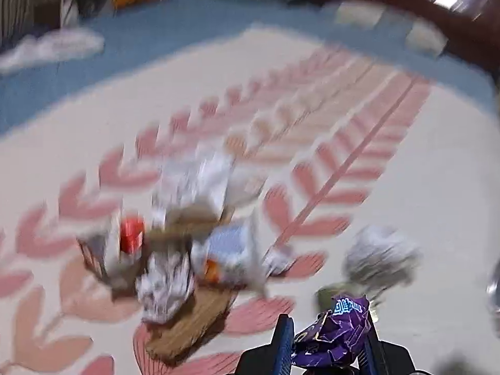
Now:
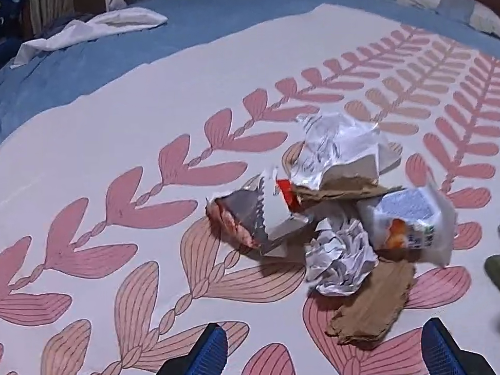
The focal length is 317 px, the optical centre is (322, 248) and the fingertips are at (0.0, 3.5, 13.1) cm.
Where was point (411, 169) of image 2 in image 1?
[270, 201]
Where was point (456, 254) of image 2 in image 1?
[286, 284]
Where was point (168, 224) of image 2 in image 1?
[56, 254]
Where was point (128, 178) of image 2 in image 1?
[34, 211]
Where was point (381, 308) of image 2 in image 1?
[186, 333]
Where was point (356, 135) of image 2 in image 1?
[213, 172]
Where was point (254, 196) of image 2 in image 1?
[103, 235]
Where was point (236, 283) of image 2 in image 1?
[93, 306]
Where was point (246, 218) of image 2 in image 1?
[99, 253]
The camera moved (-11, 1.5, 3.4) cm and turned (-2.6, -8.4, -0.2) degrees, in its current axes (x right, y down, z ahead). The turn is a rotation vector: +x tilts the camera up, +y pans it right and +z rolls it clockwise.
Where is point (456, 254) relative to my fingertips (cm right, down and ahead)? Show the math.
Same point in image 1: (286, 284)
Lens distortion: too large to triangulate
Estimated depth ≈ 26.4 cm
Right of the camera ≈ 11.9 cm
Down from the camera ≈ 0.5 cm
Offset = (right, down, depth) − fingertips = (11.9, 0.5, 26.4) − (0.0, 3.5, 13.1) = (11.9, -3.0, 13.3) cm
Between the fingers? no
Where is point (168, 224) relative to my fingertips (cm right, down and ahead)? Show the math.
Same point in image 1: (56, 254)
Lens distortion: too large to triangulate
Estimated depth ≈ 24.8 cm
Right of the camera ≈ -13.2 cm
Down from the camera ≈ -2.1 cm
Offset = (right, down, depth) − fingertips = (-13.2, -2.1, 24.8) − (0.0, 3.5, 13.1) = (-13.2, -5.6, 11.7) cm
Between the fingers? no
